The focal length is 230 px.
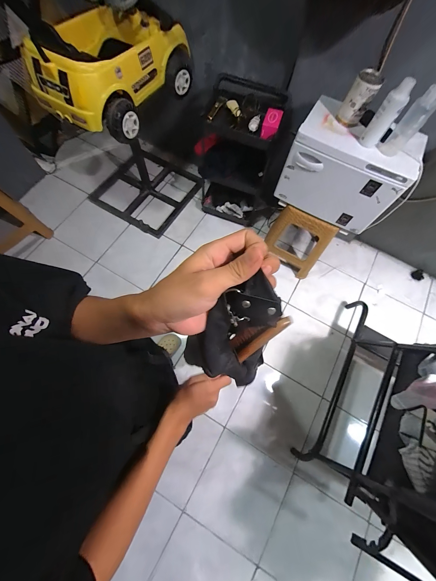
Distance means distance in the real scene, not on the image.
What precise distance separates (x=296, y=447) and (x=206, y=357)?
1.245m

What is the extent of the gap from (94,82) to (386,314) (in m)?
1.896

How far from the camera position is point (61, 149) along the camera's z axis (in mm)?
1791

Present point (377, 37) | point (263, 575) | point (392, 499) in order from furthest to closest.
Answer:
point (263, 575) > point (377, 37) > point (392, 499)

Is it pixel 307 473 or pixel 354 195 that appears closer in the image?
pixel 354 195

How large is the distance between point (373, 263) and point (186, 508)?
71.40 inches

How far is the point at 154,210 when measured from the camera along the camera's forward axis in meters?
1.615

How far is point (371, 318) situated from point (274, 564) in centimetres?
135.0

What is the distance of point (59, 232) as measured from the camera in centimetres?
149.4

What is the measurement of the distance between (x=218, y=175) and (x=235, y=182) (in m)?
0.112

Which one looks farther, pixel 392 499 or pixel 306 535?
pixel 306 535

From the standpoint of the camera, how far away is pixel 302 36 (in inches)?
37.85

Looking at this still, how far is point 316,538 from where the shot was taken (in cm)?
104.3

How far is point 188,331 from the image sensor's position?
0.718ft

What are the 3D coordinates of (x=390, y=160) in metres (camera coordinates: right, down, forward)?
(0.620, -0.470, 0.817)

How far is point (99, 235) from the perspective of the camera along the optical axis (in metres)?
1.545

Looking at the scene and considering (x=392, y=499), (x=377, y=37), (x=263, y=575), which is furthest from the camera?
(x=263, y=575)

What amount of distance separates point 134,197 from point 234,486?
1.860 metres

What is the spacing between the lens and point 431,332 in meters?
1.412

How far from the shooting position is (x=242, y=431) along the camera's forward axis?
1192 millimetres

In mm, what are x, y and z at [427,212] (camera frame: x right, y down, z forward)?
(1114, -414, 1209)

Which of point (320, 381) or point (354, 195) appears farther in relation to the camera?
point (320, 381)

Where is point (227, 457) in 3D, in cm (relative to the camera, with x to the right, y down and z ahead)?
(4.9, 85.6, 116.4)
